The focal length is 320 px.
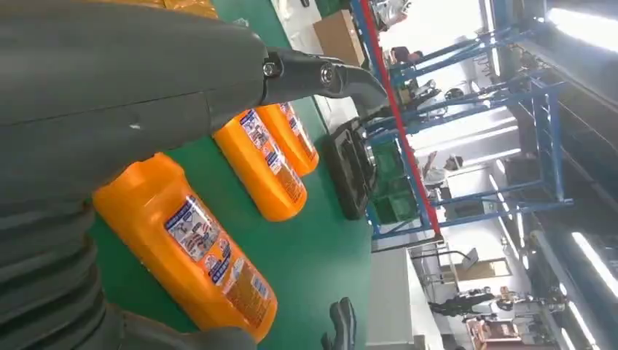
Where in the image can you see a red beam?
(404, 138)

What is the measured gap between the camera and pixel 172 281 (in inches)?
9.71
